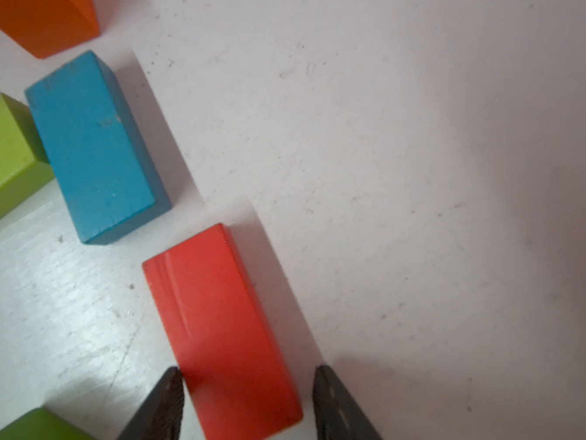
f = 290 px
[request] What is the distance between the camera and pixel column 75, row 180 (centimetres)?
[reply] Close to 9.1 centimetres.
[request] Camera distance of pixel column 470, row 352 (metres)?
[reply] Roughly 0.106 metres from the viewpoint.
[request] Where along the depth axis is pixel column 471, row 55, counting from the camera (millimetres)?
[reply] It's about 116 millimetres away.
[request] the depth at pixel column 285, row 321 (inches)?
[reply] That's 4.1 inches.
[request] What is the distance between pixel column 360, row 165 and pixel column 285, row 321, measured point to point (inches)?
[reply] About 2.3 inches apart.
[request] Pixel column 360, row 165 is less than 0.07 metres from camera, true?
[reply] no
